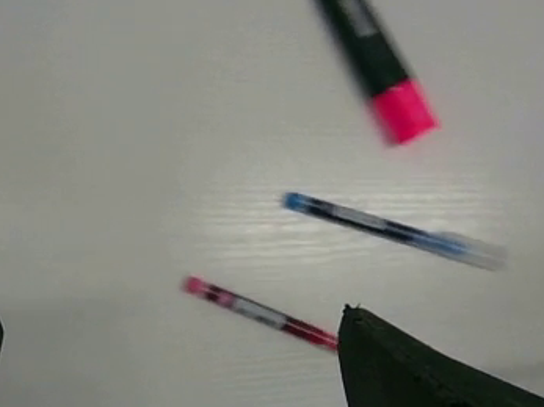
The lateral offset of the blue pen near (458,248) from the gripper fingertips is 172 mm to the right.
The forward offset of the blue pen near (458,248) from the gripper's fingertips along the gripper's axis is 156 mm.
